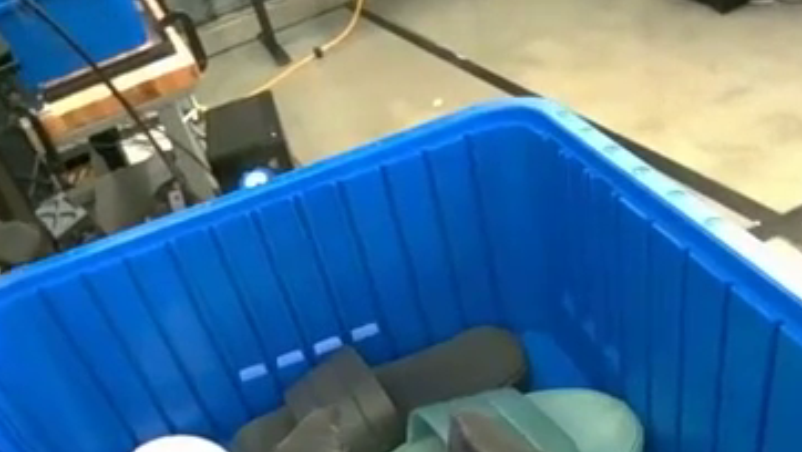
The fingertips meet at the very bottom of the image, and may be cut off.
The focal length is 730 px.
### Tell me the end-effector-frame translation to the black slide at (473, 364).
Right by 3.2 in, down by 6.2 in, forward by 14.7 in

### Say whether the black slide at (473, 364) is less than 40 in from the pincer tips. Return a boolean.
True

